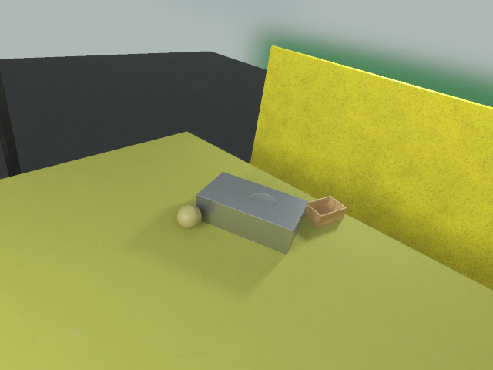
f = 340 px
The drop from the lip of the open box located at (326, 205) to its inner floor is 2.5 cm.
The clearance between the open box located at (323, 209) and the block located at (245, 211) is 1.6 cm.
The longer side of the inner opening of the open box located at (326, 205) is 6.6 cm.
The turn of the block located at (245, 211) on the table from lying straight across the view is 23°.
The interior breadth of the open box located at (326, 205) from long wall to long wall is 4.0 cm.
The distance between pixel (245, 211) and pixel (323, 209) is 20.3 cm.
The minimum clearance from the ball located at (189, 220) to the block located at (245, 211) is 0.5 cm.
